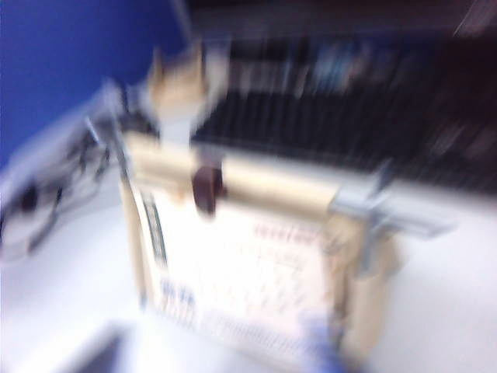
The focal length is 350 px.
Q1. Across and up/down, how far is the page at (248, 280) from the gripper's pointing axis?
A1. Right 0.4 cm and down 9.3 cm.

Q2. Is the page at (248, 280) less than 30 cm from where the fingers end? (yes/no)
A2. Yes.

